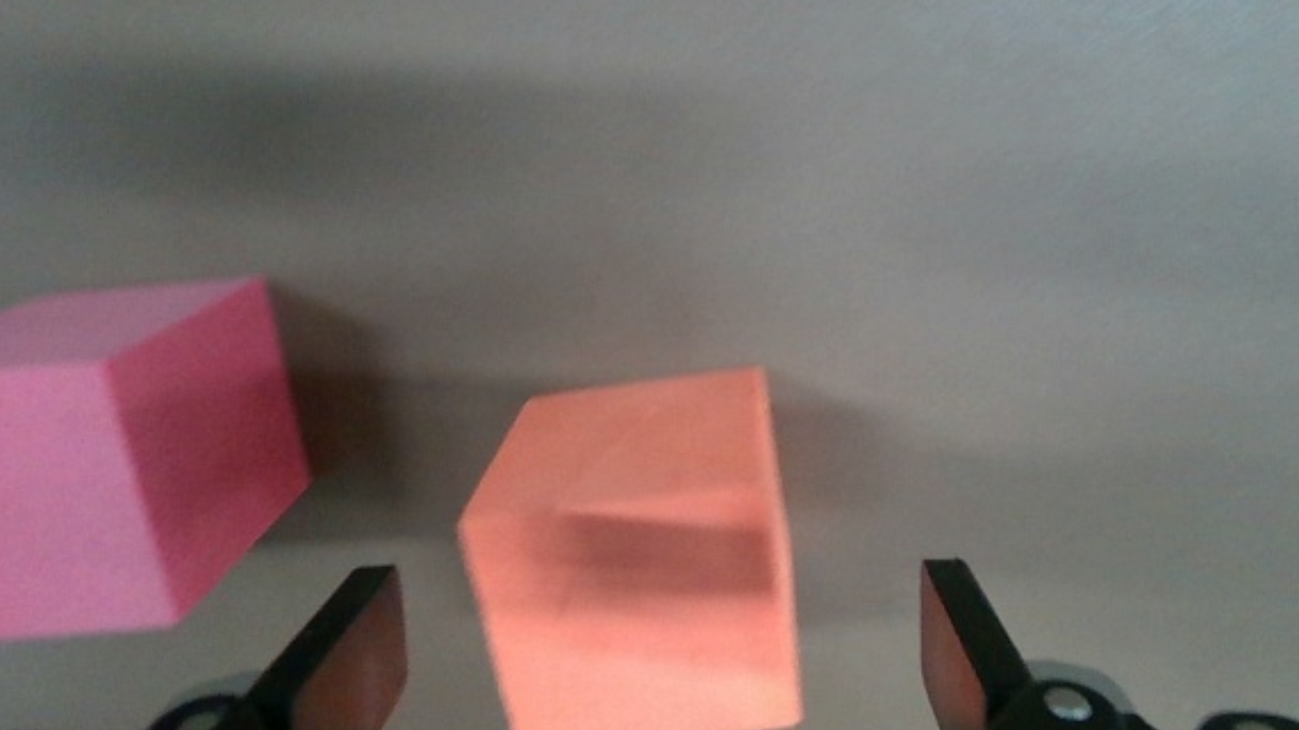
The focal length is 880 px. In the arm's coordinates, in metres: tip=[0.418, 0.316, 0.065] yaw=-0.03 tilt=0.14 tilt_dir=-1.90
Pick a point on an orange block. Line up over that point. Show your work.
Orange block: pixel (638, 578)
Going straight down, the gripper lands at: (666, 558)
Gap right in the picture ≈ -0.006 m
Gap up in the picture ≈ -0.004 m
Picture right, in the arm's axes = (cos(yaw), sin(yaw)) = (cos(-0.03), sin(-0.03)) = (1.000, -0.030)
Picture up, in the arm's axes = (-sin(yaw), cos(yaw)) = (0.030, 1.000)
Move = gap right × picture right + gap up × picture up = -0.006 × (1.000, -0.030) + (-0.004) × (0.030, 1.000) = (-0.006, -0.004) m
New position = tip + move = (0.418, 0.316) + (-0.006, -0.004) = (0.412, 0.312) m
Length of the move = √((-0.006)² + (-0.004)²) = 0.007 m
Lined up before moving (within 0.02 m)? 0.007 < 0.02, so yes
